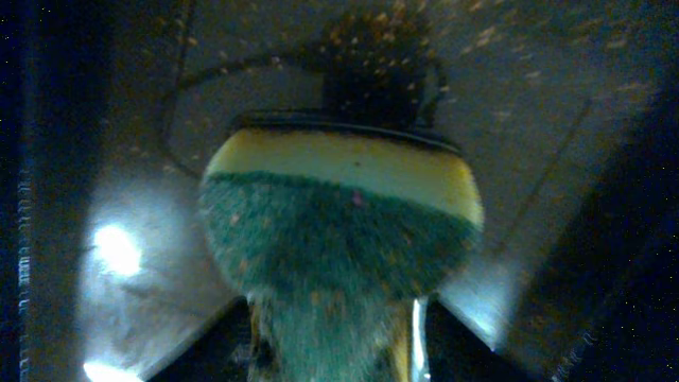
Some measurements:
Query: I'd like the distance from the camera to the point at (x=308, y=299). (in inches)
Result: 3.2 inches.
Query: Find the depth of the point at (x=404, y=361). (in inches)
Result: 3.4 inches.
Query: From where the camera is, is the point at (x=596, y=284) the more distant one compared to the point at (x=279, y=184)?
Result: Yes.
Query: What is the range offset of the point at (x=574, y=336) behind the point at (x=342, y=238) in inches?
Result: 1.4 inches.
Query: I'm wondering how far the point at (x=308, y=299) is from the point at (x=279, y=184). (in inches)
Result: 1.1 inches.
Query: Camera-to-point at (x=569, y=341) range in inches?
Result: 4.3 inches.
